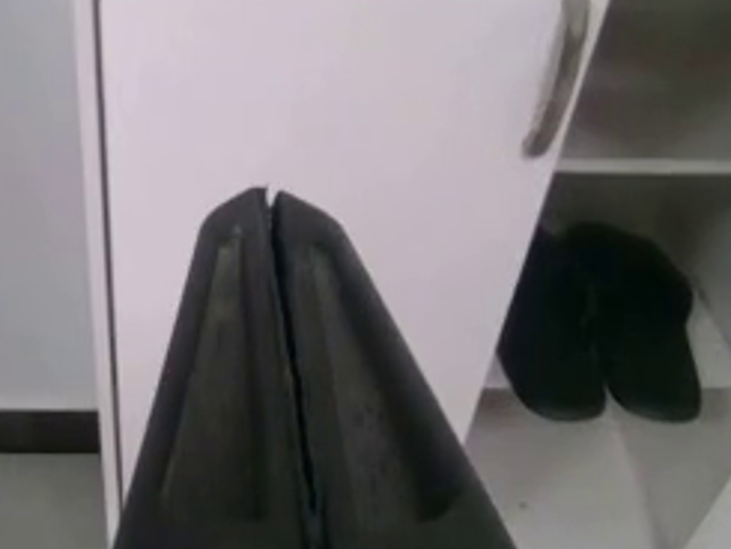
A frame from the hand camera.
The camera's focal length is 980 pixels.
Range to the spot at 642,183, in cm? I'd say 101.0 cm.
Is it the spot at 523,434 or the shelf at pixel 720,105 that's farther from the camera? the spot at 523,434
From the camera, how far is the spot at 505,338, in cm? 89.1 cm, roughly.
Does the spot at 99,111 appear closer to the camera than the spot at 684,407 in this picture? yes
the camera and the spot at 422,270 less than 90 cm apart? yes
